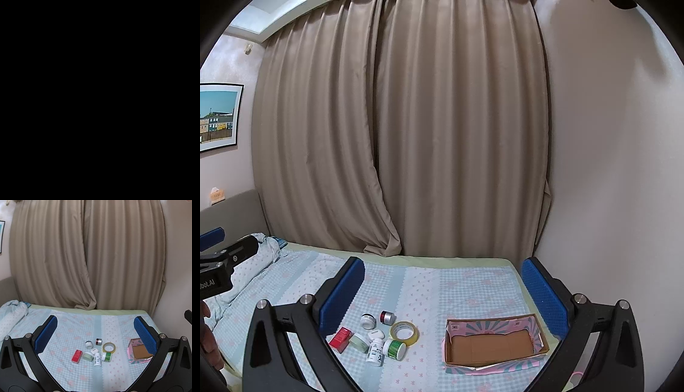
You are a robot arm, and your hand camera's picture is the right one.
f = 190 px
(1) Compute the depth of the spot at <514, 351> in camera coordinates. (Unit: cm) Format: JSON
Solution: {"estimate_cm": 44.7}
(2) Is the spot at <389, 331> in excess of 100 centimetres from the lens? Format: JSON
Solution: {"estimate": false}
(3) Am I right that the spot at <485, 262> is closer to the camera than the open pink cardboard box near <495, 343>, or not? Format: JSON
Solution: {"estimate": false}
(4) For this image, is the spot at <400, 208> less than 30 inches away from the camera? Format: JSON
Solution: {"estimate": false}
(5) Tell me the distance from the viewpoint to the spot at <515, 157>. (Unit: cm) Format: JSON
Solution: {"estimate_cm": 85.6}
